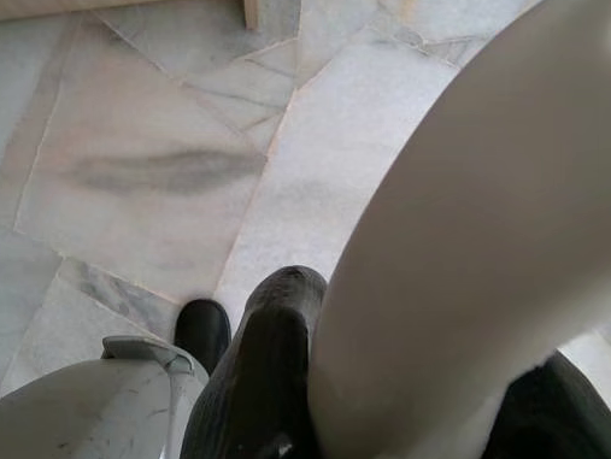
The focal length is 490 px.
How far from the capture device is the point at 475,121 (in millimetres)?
75

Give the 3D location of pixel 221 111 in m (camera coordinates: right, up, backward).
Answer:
(-0.114, 0.160, -0.660)

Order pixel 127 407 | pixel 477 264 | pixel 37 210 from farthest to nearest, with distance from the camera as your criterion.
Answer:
pixel 37 210 > pixel 127 407 > pixel 477 264

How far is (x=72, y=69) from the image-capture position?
65.0 centimetres

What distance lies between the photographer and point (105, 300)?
635 mm

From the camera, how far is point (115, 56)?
654 mm

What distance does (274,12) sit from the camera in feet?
2.207

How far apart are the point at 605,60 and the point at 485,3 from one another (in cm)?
73.7

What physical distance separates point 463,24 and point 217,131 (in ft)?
1.254

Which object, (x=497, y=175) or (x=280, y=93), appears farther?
(x=280, y=93)

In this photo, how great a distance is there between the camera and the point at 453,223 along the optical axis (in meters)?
0.072

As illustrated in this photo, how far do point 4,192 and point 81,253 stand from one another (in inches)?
5.06

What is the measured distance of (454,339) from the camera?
71 mm

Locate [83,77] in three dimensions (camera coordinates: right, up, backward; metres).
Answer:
(-0.297, 0.203, -0.650)

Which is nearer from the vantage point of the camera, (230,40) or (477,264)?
(477,264)

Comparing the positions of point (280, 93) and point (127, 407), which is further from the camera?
point (280, 93)

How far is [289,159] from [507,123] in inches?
23.62

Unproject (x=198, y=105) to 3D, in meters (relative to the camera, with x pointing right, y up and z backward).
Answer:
(-0.145, 0.167, -0.658)

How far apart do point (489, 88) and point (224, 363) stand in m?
0.059

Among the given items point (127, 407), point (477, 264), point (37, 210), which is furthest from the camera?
point (37, 210)

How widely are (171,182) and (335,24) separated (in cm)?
31.4

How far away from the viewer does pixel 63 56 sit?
0.650 metres

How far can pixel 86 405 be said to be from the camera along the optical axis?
197 mm
